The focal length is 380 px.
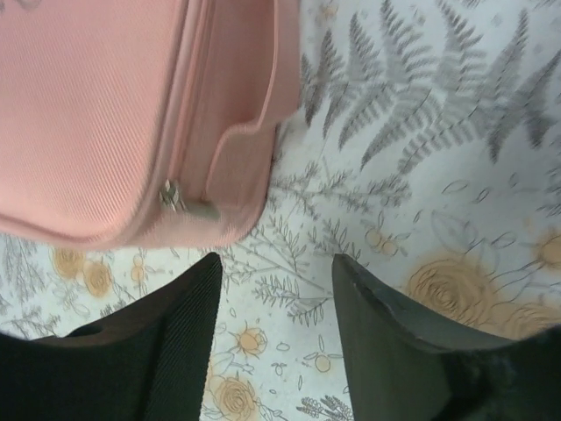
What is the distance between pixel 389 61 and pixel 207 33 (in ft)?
0.36

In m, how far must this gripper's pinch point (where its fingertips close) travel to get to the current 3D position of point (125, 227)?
0.07

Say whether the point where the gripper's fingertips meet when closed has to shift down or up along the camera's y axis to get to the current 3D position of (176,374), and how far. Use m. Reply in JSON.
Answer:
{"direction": "down", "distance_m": 0.017}

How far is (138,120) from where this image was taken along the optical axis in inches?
6.32

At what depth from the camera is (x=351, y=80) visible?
226 millimetres

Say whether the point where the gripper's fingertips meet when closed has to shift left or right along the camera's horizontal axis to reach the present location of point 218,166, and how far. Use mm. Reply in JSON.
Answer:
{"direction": "left", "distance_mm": 28}

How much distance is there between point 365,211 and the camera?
0.21 m

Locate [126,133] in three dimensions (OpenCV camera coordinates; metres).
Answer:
(-0.066, -0.033, 0.161)

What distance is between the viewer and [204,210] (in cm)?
18.2

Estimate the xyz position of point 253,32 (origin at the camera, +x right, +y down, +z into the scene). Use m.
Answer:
(-0.013, -0.088, 0.189)

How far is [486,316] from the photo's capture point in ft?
0.60

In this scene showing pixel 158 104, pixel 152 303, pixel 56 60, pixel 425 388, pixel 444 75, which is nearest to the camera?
pixel 425 388

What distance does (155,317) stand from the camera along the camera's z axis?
0.275 ft

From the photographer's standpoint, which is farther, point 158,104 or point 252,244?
point 252,244

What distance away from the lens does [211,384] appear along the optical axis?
24.3 cm

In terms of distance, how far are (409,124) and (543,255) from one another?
0.301ft

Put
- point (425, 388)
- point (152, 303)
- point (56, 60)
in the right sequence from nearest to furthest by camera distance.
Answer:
1. point (425, 388)
2. point (152, 303)
3. point (56, 60)

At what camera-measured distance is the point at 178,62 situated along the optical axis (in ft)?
0.53

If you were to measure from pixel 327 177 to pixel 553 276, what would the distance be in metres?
0.12

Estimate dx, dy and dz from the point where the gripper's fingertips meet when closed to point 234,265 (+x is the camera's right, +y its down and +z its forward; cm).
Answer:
(-2.8, 1.5, 9.7)

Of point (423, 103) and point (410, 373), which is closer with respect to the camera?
point (410, 373)

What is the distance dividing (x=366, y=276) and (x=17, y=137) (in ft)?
0.60

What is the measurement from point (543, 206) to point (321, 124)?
124mm

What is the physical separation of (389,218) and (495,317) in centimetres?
7.0

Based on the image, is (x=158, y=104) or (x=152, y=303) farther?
(x=158, y=104)

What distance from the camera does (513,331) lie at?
0.18 metres

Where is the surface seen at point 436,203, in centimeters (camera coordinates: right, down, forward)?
(8.2, -0.4, 19.8)
